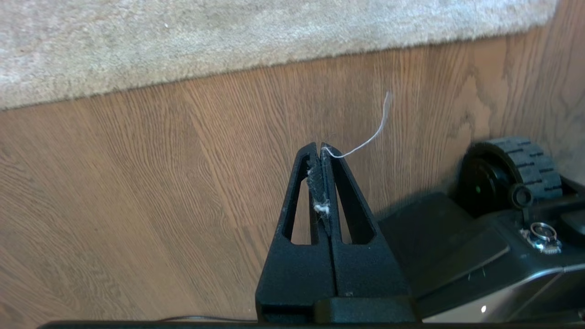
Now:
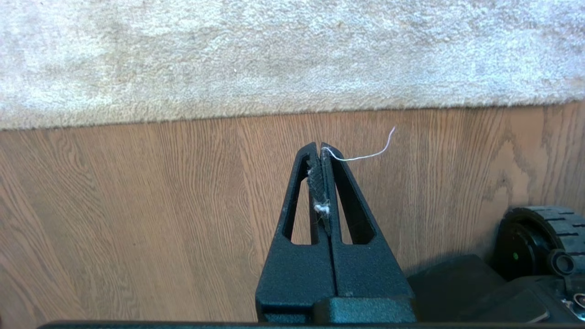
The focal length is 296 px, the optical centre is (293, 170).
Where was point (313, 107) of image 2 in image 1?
[265, 61]
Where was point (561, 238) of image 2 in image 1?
[519, 170]
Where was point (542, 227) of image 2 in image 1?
[502, 160]
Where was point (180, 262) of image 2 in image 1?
[150, 239]
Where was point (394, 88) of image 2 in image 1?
[352, 29]
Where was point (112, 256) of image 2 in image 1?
[75, 245]
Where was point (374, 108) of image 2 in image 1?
[333, 54]
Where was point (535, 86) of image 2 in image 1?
[500, 14]
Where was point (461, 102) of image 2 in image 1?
[425, 39]
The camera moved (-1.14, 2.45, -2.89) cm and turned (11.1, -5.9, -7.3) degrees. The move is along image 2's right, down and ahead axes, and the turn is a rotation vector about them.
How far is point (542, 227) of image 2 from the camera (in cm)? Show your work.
Same point in image 1: (502, 160)
Lens distortion: small
Without the rotation = (502, 160) rotated by (-11.1, 5.9, 7.3) degrees = (553, 251)
Shift in y = 251 - 227 = 24 px
Pixels from centre = 251 - 170 = 81 px
Depth = (focal length * move down - pixels from centre * move ahead) / shift = (296 * 2.45 - 81 * (-2.89)) / 24 = (725.2 - (-234.09)) / 24 = 959.29 / 24 = 40.0 cm
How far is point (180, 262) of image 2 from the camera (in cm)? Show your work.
Same point in image 1: (150, 239)
Lens distortion: small
Without the rotation = (150, 239) rotated by (-11.1, 5.9, 7.3) degrees = (168, 281)
Shift in y = 281 - 262 = 19 px
Pixels from centre = 281 - 170 = 111 px
Depth = (focal length * move down - pixels from centre * move ahead) / shift = (296 * 2.45 - 111 * (-2.89)) / 19 = (725.2 - (-320.79)) / 19 = 1045.99 / 19 = 55.1 cm
